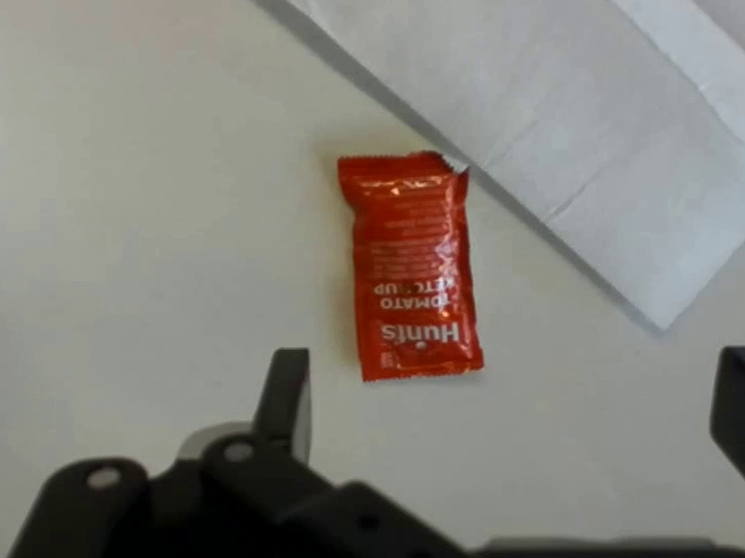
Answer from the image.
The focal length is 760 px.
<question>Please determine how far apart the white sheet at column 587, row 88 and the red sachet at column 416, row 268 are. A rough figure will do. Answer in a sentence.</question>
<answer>The actual distance between the white sheet at column 587, row 88 and the red sachet at column 416, row 268 is close to 7 centimetres.</answer>
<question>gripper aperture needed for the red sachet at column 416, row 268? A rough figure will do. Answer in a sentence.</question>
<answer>In reality, the red sachet at column 416, row 268 is 3 centimetres wide.</answer>
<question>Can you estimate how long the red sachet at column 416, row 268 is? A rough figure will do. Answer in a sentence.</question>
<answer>Physically, the red sachet at column 416, row 268 is about 7 centimetres in length.</answer>
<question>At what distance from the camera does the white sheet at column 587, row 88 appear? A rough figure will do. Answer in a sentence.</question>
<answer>The camera sees the white sheet at column 587, row 88 at a depth of 21 centimetres.</answer>
